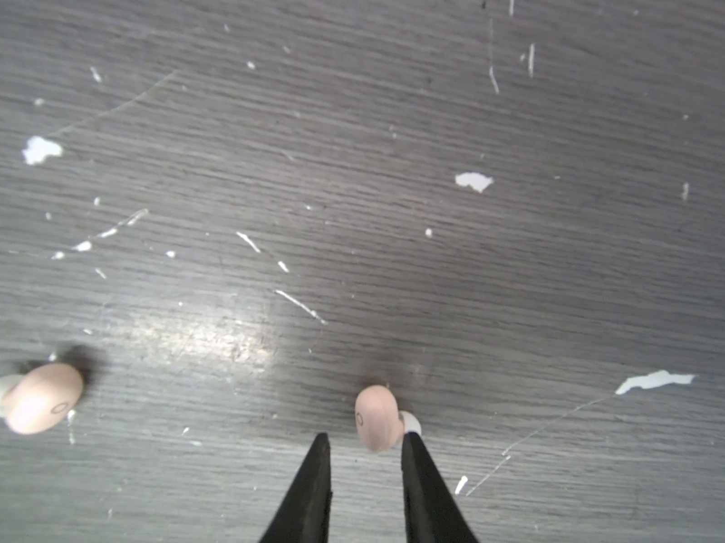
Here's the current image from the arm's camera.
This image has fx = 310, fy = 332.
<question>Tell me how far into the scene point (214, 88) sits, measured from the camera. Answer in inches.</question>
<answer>3.7in, roughly.</answer>
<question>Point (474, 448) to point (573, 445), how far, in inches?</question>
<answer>Around 1.7in, point to point.</answer>
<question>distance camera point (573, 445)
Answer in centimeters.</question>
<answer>12.6cm, roughly.</answer>
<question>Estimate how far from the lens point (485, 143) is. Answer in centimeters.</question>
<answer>It's 10.2cm away.</answer>
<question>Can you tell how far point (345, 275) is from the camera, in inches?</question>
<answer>Roughly 4.2in from the viewpoint.</answer>
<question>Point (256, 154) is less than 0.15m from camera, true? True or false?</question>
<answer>True</answer>
